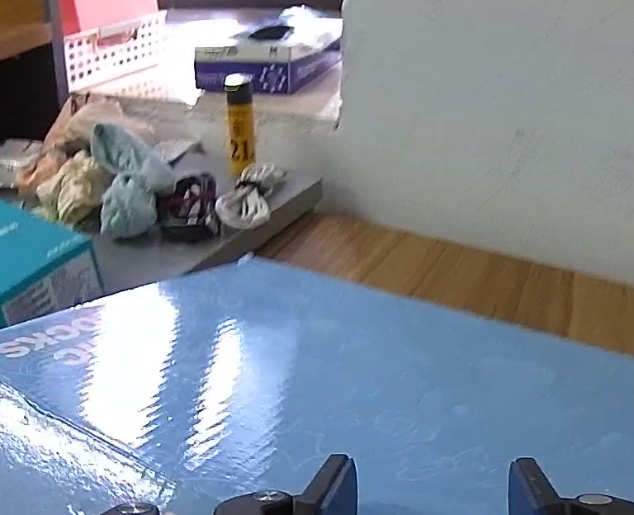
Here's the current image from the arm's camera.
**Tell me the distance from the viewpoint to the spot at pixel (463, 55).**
Around 501 millimetres.

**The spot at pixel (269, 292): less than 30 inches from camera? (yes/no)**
yes

